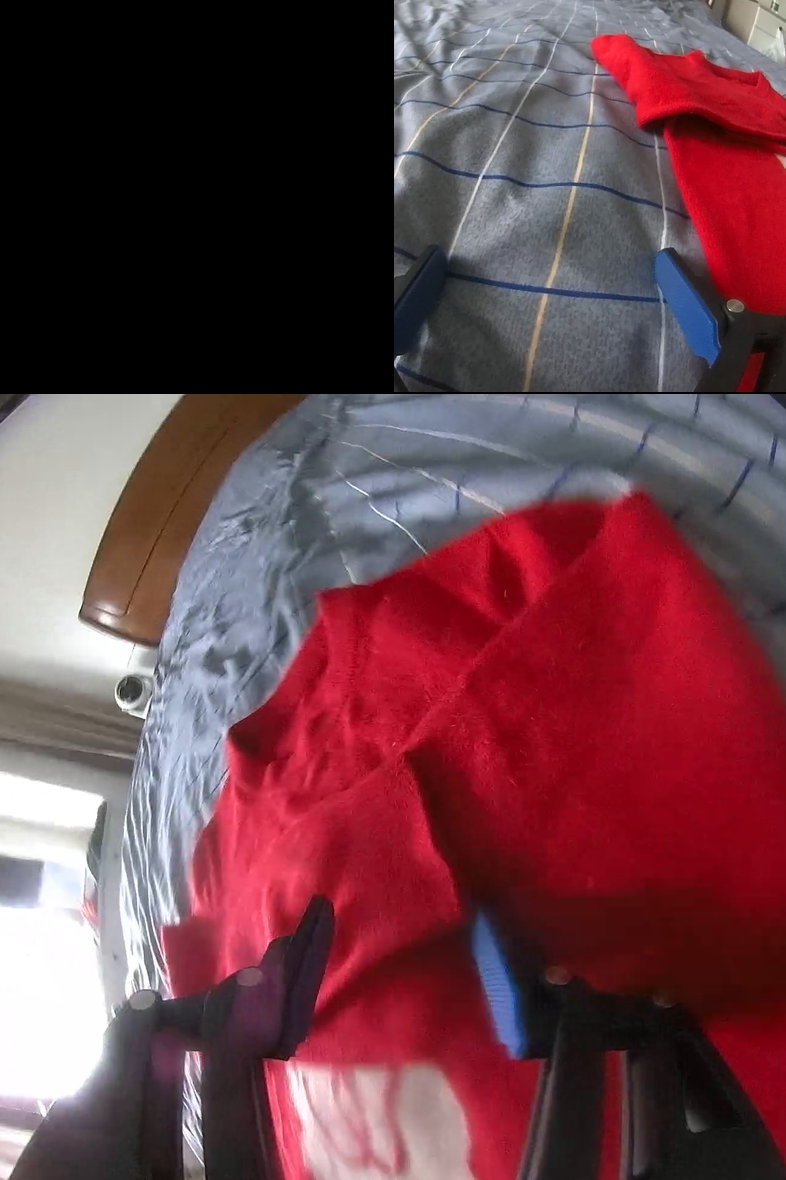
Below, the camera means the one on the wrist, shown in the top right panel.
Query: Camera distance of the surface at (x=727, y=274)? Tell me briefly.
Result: Maybe 10.4 cm.
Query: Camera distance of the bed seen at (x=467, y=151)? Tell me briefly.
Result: Maybe 12.5 cm.
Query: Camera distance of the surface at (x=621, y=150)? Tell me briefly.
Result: Maybe 14.5 cm.
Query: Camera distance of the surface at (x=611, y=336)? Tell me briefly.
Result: Maybe 8.4 cm.
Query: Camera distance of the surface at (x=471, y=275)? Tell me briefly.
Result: Maybe 8.8 cm.
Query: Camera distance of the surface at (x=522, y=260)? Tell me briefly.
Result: Maybe 9.6 cm.
